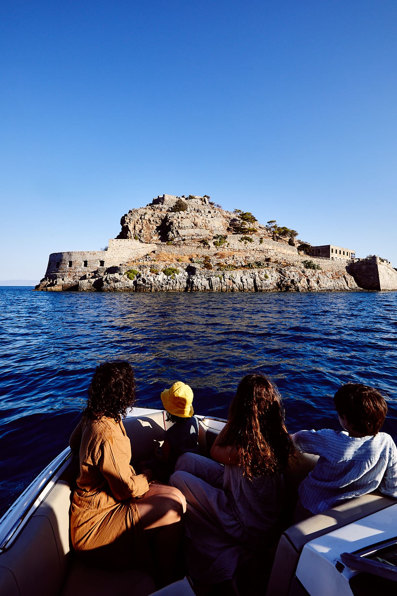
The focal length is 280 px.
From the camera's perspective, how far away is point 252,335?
39.4 ft

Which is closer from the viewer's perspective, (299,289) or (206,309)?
(206,309)

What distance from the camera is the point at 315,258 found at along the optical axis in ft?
183

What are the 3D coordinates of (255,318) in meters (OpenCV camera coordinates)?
(3.33, 1.16, 16.45)

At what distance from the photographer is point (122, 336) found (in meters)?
12.0

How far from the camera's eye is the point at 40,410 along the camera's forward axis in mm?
5641

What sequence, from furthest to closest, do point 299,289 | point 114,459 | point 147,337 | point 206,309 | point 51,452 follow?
point 299,289 > point 206,309 > point 147,337 > point 51,452 > point 114,459

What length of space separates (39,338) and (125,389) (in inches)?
457

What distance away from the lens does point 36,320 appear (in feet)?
55.2

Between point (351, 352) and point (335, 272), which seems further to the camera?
point (335, 272)

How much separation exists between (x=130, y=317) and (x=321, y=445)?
50.5 feet

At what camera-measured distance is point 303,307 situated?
22.6 meters

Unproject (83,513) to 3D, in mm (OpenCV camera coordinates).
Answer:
(-834, 1568, 2064)

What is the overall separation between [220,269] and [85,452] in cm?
4065

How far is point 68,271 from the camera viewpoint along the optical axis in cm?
4466

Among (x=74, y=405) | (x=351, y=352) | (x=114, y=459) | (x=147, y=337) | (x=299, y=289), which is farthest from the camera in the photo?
(x=299, y=289)

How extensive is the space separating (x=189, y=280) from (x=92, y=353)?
1114 inches

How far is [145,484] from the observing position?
2.23 m

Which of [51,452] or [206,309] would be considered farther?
[206,309]

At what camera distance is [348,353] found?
966 centimetres

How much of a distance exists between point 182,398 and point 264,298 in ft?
89.4

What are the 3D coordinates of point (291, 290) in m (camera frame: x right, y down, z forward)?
(14.05, -1.19, 42.69)

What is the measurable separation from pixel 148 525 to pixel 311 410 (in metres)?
4.26
